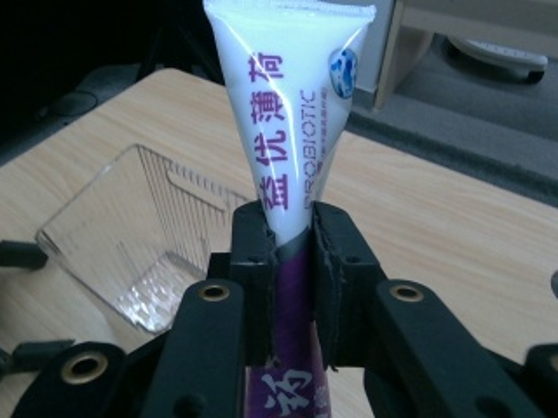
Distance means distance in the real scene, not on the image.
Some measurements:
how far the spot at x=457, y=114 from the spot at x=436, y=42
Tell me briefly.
Looks like 0.57m.

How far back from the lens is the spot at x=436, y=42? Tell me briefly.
Estimated at 1.82m.

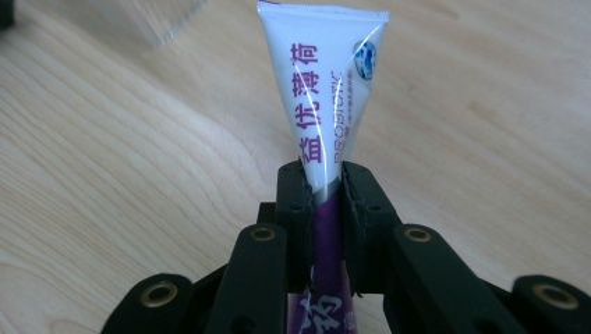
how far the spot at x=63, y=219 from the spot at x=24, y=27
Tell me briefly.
Looks like 0.14m.

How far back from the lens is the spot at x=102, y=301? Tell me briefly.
Estimated at 0.15m.

